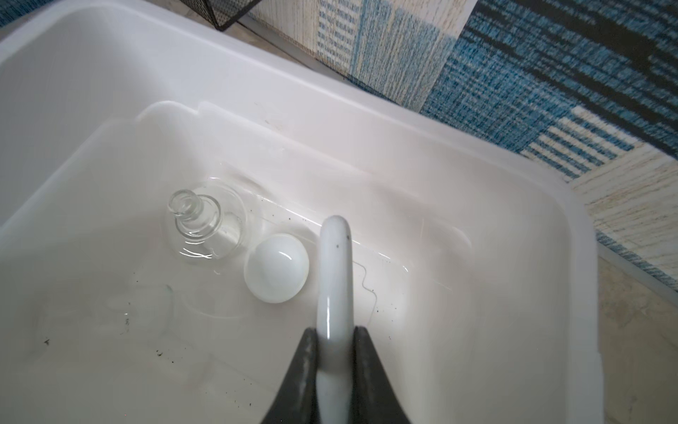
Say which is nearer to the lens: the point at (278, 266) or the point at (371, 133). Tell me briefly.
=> The point at (371, 133) sits closer.
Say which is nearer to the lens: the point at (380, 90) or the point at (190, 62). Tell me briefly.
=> The point at (190, 62) sits closer.
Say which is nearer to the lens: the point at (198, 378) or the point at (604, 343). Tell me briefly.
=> The point at (198, 378) sits closer.
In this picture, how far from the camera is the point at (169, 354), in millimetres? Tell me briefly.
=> I'd estimate 231 mm.
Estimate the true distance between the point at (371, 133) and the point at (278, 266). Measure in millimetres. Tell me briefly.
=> They're about 166 mm apart.
